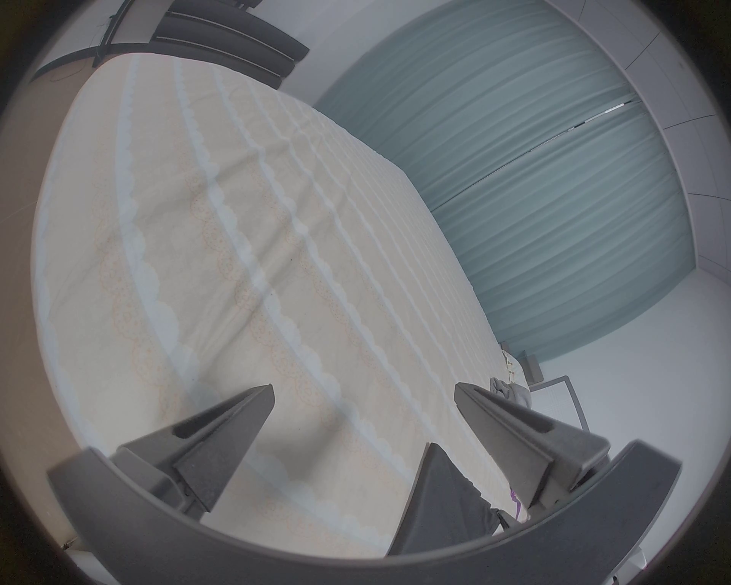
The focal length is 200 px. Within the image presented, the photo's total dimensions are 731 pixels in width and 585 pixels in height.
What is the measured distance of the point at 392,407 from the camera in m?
0.194

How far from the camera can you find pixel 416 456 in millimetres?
184

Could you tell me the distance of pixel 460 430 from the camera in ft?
0.940

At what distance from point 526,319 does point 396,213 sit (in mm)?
1613

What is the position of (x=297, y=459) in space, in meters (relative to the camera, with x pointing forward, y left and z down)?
(0.104, 0.045, 0.111)

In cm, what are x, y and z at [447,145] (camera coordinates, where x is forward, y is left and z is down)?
(121.5, -63.0, -112.3)

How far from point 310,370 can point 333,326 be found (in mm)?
49

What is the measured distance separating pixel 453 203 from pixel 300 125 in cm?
136.5

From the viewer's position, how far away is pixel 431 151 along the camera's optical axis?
1.289m

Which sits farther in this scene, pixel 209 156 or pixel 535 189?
pixel 535 189

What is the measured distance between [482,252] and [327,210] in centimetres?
149.4

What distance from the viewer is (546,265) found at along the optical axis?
1168 mm

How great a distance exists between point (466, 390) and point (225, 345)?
0.448 feet

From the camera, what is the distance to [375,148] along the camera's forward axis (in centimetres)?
146.5

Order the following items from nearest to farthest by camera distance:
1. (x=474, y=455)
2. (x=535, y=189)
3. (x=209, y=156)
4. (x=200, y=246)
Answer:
(x=200, y=246), (x=209, y=156), (x=474, y=455), (x=535, y=189)

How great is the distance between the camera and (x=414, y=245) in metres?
0.494

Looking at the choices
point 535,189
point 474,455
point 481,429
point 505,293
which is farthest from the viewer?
point 505,293

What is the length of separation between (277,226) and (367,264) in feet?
0.445

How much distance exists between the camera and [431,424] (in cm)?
23.0

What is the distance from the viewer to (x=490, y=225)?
50.60 inches

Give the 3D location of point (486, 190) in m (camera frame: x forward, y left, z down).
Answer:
(1.212, -0.893, -0.754)

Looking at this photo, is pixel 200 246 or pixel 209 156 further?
pixel 209 156

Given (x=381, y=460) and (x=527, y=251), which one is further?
(x=527, y=251)
